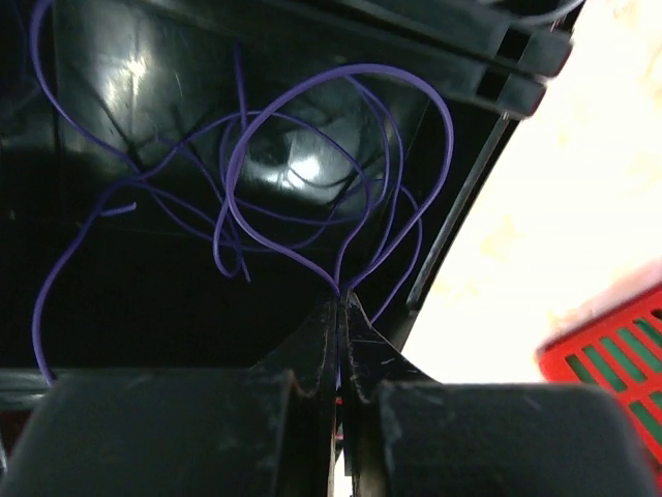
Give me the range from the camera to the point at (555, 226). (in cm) 25 centimeters.
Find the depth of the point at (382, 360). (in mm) 84 millimeters.
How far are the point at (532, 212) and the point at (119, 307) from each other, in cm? 22 centimeters.
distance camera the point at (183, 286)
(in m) 0.17 meters.
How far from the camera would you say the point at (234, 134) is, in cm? 17 centimeters.
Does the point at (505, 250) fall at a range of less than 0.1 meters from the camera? No.
